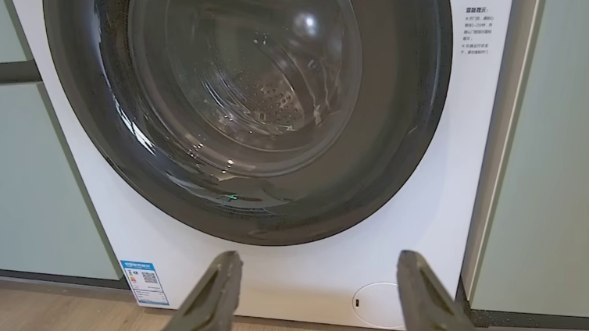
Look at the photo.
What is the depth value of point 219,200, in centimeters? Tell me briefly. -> The depth of point 219,200 is 57.7 cm.
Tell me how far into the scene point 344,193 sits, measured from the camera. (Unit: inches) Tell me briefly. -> Point 344,193 lies at roughly 20.2 in from the camera.
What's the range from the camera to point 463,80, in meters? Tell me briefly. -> In this image, the depth of point 463,80 is roughly 0.457 m.
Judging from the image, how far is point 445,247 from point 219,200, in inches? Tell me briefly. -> A string stretched from point 445,247 to point 219,200 would measure 13.6 in.
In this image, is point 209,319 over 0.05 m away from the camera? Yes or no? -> Yes.
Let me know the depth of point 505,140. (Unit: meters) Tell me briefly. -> The camera sees point 505,140 at a depth of 0.489 m.
